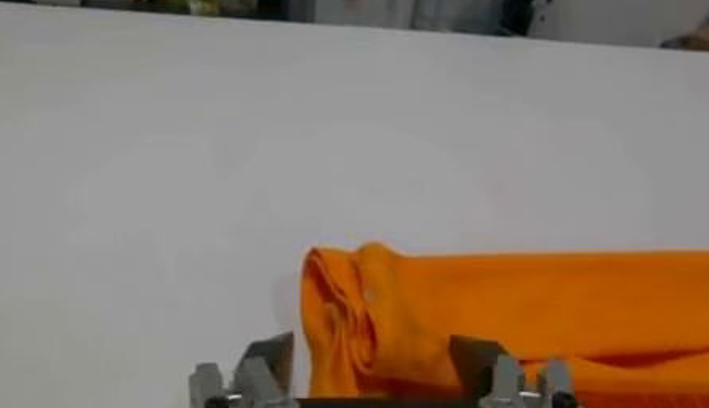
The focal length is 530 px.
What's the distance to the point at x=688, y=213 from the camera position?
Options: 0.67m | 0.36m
0.36m

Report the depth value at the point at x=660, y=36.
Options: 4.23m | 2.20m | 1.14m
2.20m

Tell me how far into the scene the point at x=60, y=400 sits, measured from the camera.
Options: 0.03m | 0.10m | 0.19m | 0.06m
0.19m

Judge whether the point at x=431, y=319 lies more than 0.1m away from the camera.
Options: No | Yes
Yes

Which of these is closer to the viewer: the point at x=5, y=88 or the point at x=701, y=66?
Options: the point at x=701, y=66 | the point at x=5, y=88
the point at x=5, y=88

